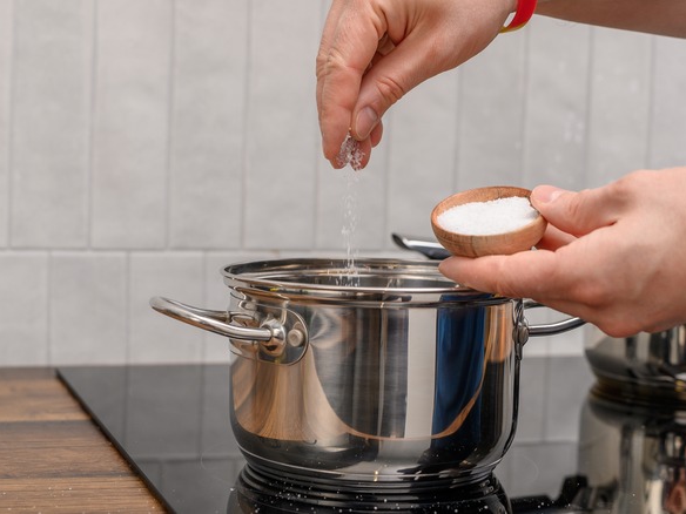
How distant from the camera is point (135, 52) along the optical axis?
1.31m

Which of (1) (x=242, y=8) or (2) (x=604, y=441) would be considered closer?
(2) (x=604, y=441)

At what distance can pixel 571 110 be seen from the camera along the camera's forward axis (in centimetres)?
152

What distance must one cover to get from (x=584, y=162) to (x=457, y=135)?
0.72 ft

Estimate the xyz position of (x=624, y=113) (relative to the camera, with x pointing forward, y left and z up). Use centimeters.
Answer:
(155, -44, 22)

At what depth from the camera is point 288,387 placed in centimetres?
70

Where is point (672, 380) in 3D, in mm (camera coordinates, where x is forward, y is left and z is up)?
(1058, -349, -131)

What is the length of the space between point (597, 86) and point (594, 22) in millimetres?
516

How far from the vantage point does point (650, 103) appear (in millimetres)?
1559

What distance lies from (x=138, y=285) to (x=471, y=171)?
19.8 inches

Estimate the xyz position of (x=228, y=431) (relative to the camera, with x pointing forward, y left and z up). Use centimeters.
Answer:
(93, 10, -16)

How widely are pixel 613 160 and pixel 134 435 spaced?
3.13ft

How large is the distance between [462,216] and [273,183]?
2.30ft

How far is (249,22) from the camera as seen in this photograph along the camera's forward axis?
135 cm

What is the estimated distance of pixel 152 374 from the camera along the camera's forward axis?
1.20 m

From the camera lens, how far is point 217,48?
1.34m

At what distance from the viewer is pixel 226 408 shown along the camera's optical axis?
3.36 ft

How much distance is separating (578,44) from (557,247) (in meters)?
0.84

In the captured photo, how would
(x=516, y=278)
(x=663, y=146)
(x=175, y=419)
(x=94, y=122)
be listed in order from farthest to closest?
(x=663, y=146), (x=94, y=122), (x=175, y=419), (x=516, y=278)

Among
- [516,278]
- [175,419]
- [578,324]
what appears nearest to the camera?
[516,278]

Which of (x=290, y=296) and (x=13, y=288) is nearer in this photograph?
(x=290, y=296)

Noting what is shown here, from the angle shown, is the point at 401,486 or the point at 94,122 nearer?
the point at 401,486

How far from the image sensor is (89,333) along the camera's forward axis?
4.39ft
